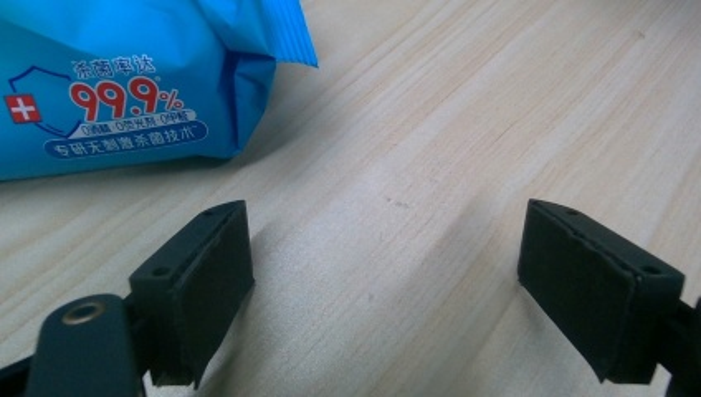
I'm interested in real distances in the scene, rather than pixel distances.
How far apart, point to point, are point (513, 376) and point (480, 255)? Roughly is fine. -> ~0.03 m
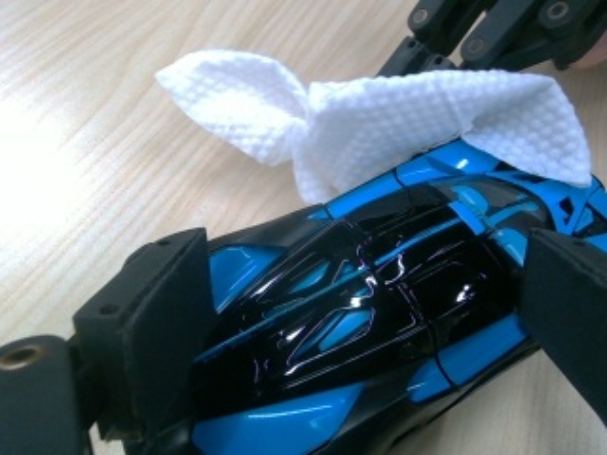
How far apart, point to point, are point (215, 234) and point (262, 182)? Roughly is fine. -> ~0.03 m
